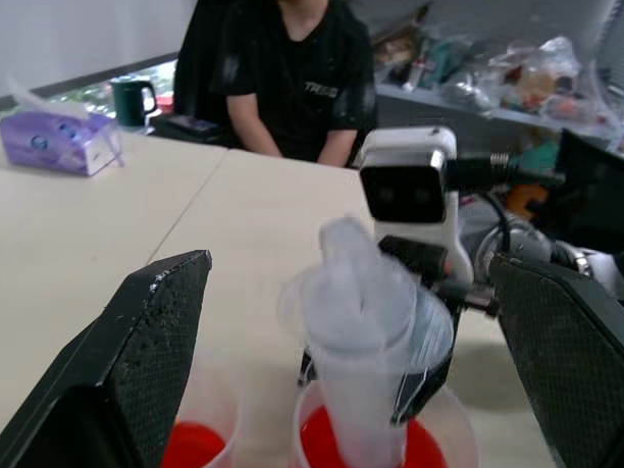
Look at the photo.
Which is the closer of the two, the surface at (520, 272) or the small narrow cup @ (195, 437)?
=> Should be the surface at (520, 272).
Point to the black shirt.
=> (291, 71)
